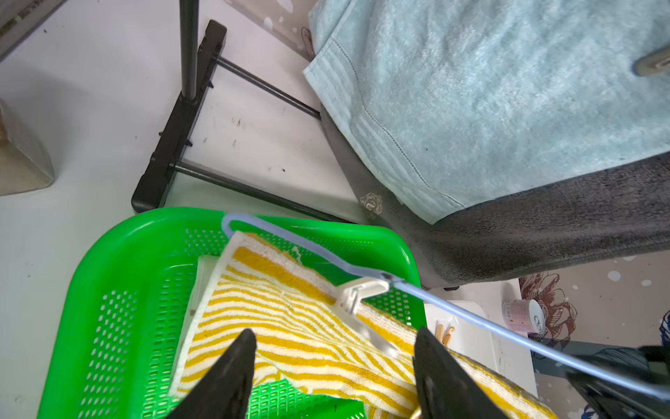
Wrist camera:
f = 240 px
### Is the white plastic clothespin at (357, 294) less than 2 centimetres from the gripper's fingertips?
no

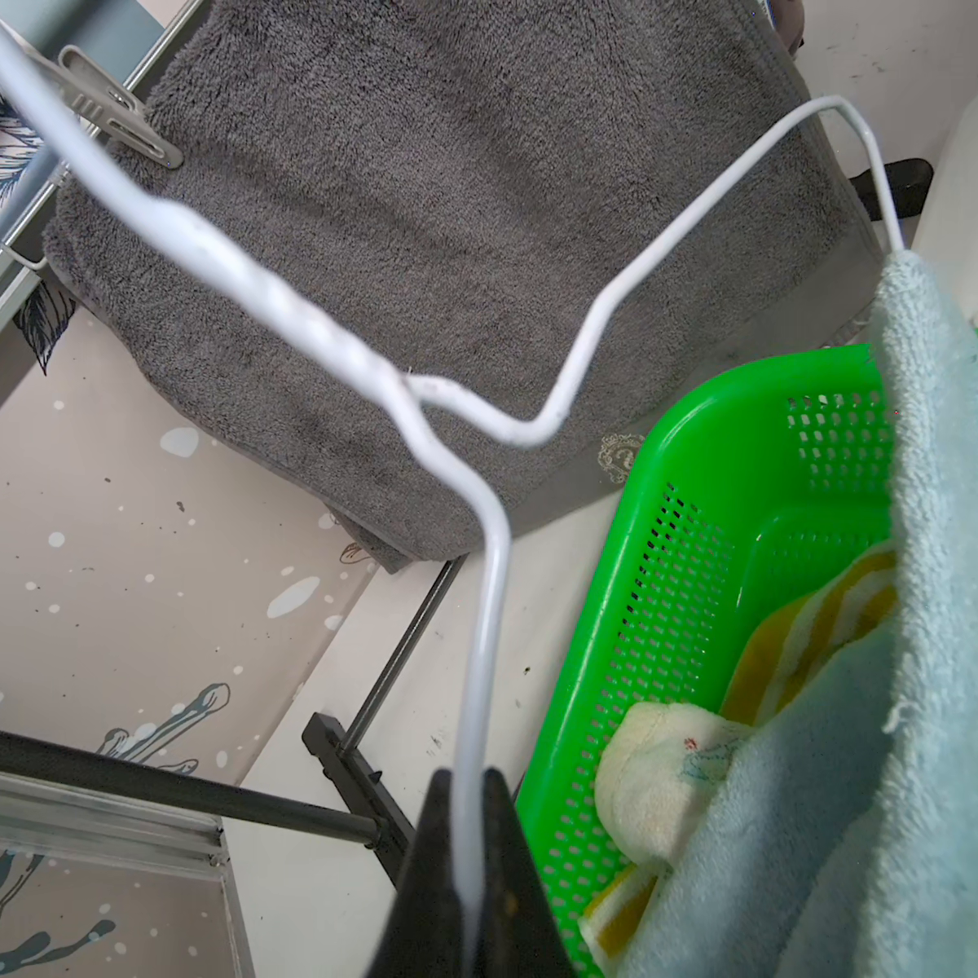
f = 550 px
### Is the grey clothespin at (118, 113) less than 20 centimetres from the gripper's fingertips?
no

